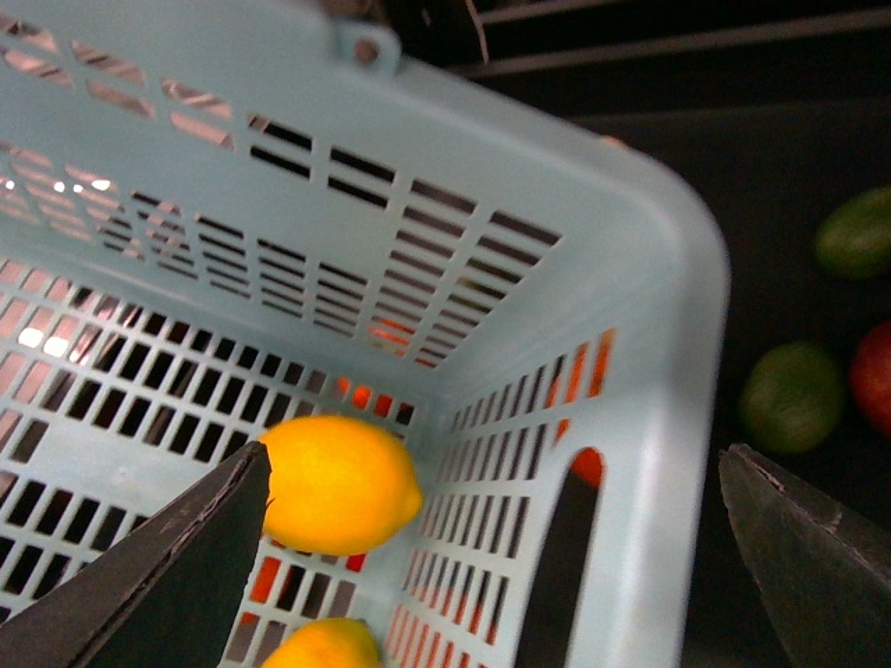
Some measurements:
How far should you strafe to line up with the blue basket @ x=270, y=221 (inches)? Close to 3.2 in to the left.
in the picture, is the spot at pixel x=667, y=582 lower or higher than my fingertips In the picture, the spot at pixel x=667, y=582 appears lower than the fingertips.
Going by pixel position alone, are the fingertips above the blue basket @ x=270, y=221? No.
